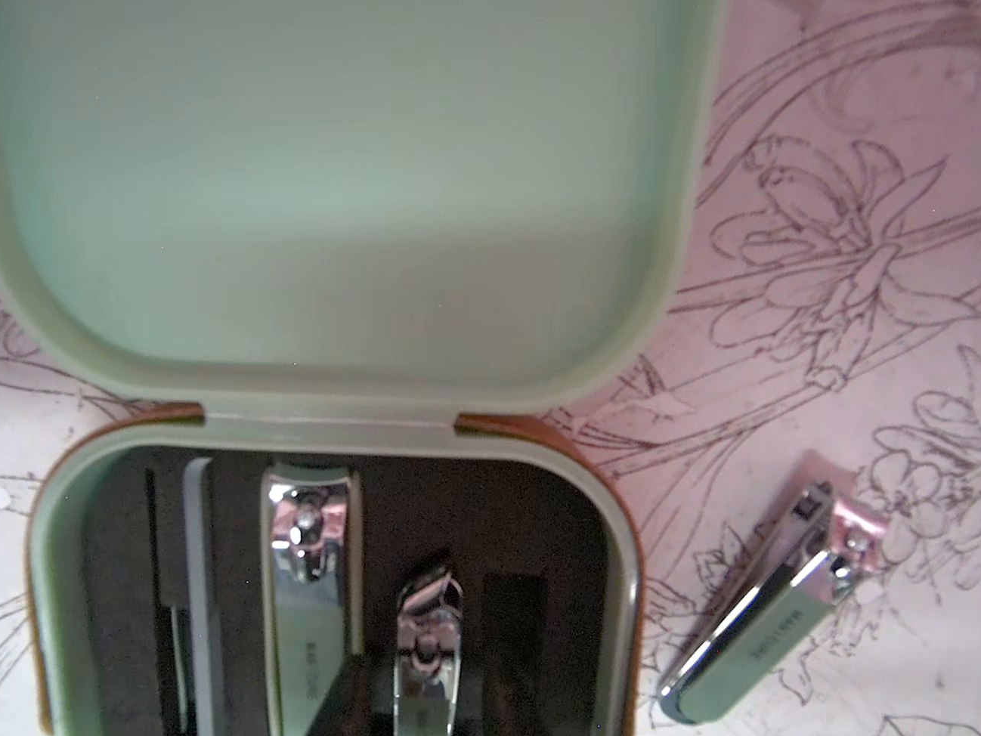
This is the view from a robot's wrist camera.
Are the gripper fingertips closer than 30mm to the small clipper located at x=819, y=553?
no
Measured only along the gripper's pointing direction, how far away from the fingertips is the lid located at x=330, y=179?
0.037m
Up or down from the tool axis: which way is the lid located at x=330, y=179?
up
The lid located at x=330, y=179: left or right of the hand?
left
